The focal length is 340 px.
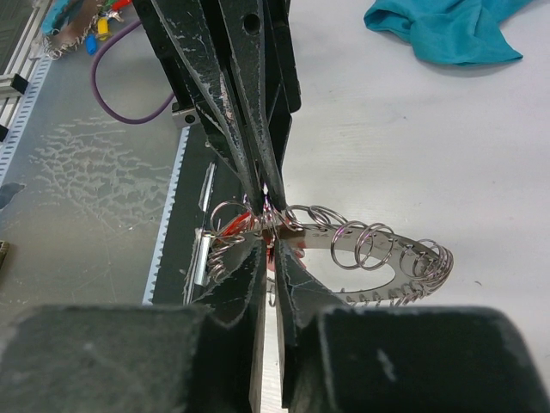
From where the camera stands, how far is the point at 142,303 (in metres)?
0.428

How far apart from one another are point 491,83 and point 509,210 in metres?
0.166

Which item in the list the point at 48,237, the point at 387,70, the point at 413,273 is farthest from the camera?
the point at 48,237

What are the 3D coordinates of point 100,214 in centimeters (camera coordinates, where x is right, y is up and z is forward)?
(-25.9, -1.0, 49.4)

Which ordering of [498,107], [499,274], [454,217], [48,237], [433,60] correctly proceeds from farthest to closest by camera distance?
[48,237] → [433,60] → [498,107] → [454,217] → [499,274]

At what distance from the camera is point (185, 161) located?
1.596ft

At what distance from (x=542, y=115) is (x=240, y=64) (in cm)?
40.1

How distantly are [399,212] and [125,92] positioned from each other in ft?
1.588

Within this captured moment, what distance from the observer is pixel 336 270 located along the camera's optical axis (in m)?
0.382

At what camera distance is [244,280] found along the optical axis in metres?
0.096

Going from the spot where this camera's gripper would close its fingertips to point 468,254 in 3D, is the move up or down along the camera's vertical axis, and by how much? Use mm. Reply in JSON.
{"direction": "down", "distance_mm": 32}

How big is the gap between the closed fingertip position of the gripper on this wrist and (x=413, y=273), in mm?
78

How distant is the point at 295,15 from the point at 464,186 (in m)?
0.372

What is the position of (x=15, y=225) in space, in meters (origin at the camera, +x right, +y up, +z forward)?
(-0.416, -0.029, 0.531)

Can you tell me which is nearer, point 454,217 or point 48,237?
point 454,217

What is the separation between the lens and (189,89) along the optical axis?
18.1cm

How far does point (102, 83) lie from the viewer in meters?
0.595

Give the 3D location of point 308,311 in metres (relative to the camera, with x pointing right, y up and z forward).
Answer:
(0.007, -0.023, 0.073)

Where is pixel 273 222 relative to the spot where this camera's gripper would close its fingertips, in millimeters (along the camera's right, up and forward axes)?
(1, 10, 4)

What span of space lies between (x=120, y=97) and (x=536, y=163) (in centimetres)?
60.5

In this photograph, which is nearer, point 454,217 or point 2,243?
point 454,217

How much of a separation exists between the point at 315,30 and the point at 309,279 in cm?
51.2

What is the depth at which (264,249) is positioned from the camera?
0.128 metres

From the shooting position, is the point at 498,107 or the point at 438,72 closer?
the point at 498,107

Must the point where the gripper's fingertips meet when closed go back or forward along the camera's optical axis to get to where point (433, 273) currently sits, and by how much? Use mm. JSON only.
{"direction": "forward", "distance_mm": 24}

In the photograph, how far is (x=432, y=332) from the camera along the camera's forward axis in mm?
33

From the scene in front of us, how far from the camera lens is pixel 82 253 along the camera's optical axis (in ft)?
1.569
